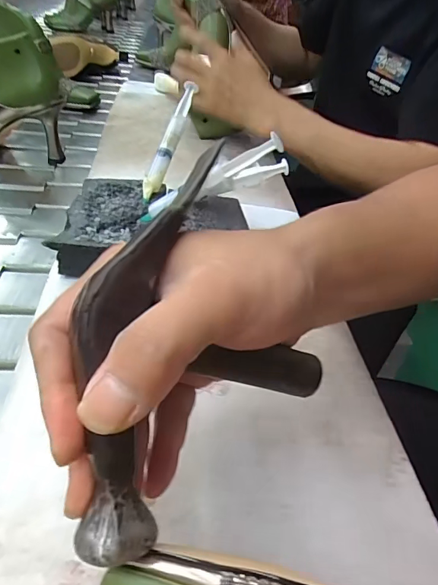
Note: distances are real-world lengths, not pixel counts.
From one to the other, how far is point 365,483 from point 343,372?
82 millimetres

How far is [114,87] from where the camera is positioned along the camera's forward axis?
99.8cm

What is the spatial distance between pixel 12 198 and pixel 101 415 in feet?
1.62

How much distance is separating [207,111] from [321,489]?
51.9 centimetres

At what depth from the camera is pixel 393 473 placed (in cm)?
25.4

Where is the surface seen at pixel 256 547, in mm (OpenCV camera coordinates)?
(20, 132, 218)

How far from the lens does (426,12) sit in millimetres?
586

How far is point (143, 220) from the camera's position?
37.3 cm

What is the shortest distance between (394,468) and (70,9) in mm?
1755

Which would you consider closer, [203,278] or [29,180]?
[203,278]

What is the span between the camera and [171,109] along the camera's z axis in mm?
722

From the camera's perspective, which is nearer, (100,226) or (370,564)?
(370,564)

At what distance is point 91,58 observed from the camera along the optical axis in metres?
1.02

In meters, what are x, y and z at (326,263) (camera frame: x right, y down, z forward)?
(0.053, -0.014, 0.203)

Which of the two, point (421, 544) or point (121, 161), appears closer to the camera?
point (421, 544)

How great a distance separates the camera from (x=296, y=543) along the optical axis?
0.22 metres

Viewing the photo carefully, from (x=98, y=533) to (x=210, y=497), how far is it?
0.10 m

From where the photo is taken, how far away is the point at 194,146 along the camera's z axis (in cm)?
60.9

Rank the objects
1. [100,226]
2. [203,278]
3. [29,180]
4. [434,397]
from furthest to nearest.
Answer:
[29,180], [434,397], [100,226], [203,278]

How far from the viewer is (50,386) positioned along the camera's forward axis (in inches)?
6.12

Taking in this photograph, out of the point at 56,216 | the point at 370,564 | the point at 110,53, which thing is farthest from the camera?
the point at 110,53

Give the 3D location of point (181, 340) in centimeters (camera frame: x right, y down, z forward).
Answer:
(-1.2, 1.6, 14.0)

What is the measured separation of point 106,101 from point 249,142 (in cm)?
42.2
